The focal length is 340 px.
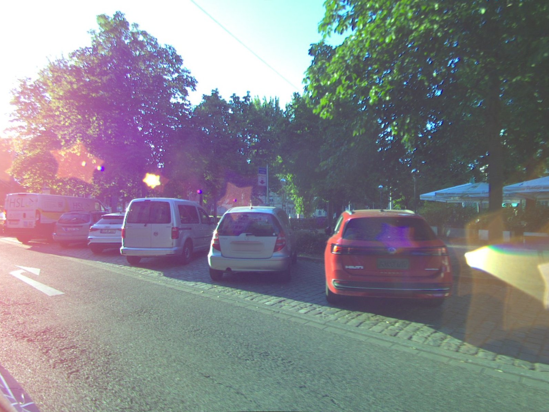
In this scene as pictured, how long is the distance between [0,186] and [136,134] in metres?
51.6

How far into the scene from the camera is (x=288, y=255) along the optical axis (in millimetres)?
6962

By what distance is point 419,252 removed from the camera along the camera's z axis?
4399 mm

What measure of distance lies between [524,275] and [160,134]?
16087mm

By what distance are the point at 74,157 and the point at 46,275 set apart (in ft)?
37.4

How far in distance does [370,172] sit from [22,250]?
14491mm

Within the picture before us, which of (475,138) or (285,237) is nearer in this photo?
(285,237)

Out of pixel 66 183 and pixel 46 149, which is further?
pixel 66 183

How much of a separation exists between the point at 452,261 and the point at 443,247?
0.22 metres

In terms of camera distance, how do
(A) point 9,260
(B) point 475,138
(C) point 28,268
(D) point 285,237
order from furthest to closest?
(A) point 9,260 > (B) point 475,138 > (C) point 28,268 > (D) point 285,237

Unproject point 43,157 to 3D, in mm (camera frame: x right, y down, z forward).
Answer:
(-13745, -2801, 20218)

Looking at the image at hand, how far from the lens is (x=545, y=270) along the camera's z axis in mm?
7666

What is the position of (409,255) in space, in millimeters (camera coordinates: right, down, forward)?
(1792, 636, 4562)

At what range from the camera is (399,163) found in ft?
31.6

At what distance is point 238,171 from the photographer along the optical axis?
22687 mm

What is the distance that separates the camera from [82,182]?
2054 cm

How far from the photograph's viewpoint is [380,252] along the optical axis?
14.9ft

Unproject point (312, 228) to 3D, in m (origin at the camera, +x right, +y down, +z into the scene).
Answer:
(1.44, 0.85, 13.23)

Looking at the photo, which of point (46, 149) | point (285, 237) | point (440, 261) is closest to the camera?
point (440, 261)

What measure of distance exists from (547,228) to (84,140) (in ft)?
62.0

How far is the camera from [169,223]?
349 inches

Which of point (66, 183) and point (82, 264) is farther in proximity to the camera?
point (66, 183)

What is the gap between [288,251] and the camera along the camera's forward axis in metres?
6.94
